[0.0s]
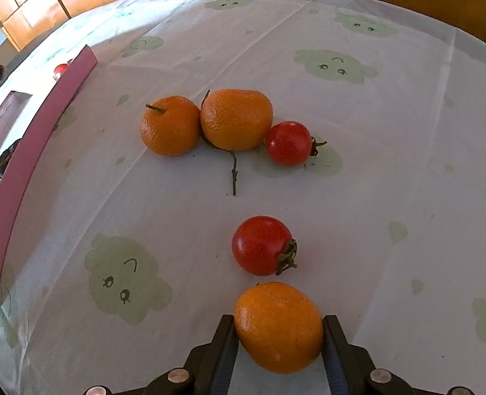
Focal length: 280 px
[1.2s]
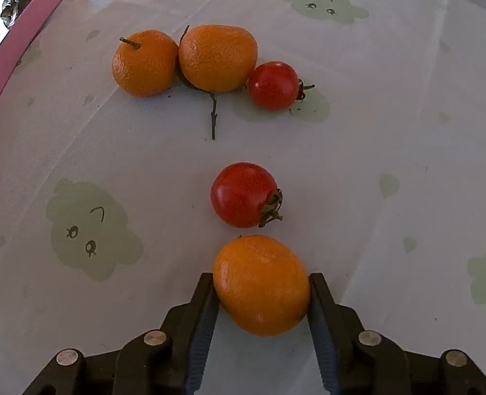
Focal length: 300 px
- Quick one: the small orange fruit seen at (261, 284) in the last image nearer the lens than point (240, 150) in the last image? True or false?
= True
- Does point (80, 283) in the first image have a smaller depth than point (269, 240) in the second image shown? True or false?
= False
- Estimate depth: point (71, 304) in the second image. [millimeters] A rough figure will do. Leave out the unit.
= 125
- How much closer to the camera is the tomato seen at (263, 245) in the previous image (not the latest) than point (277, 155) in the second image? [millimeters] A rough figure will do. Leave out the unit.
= 25
